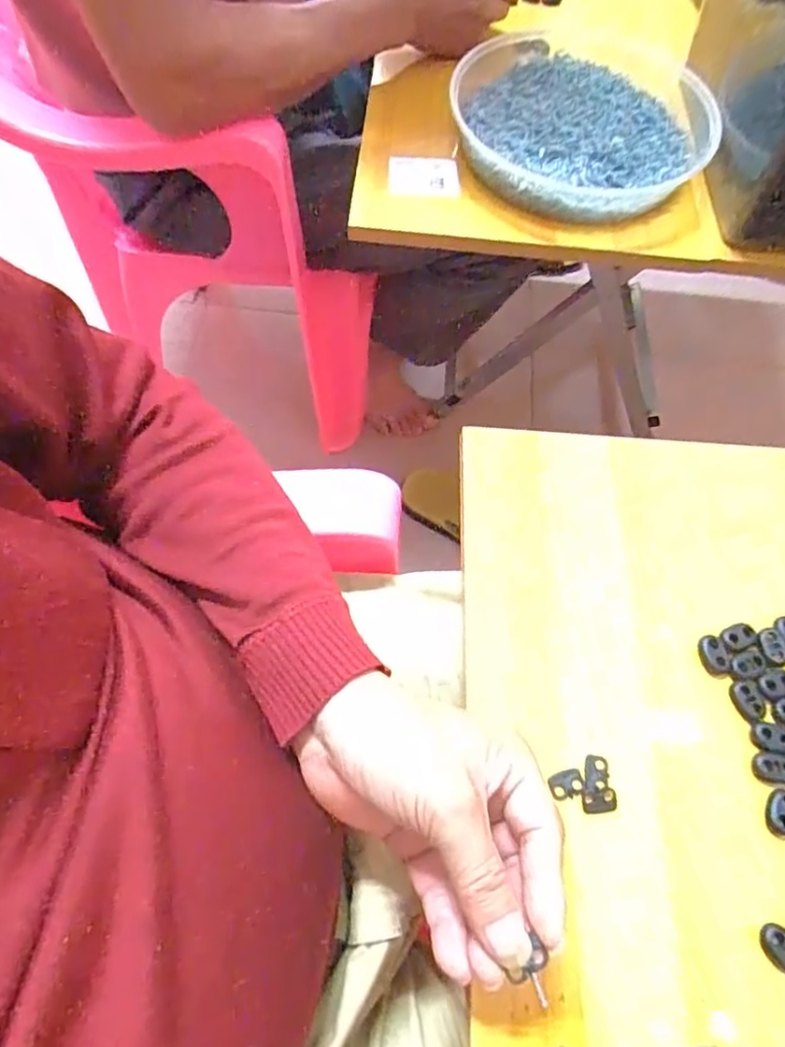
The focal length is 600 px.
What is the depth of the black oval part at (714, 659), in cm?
34.3
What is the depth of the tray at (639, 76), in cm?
53.8
